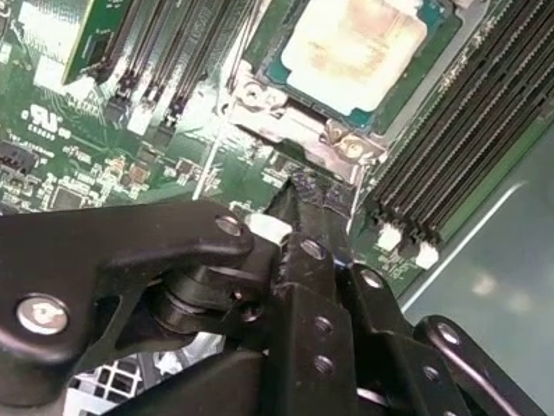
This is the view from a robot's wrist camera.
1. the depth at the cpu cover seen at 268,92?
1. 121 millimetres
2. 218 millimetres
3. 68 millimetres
2.
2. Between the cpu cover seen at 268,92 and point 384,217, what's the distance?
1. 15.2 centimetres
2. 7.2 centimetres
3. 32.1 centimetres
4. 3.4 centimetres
2.
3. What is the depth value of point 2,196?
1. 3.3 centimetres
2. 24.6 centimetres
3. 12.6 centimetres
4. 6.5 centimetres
2.
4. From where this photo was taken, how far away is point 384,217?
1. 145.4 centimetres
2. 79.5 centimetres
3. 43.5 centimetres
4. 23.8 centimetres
4.
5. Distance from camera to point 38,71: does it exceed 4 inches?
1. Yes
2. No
1.
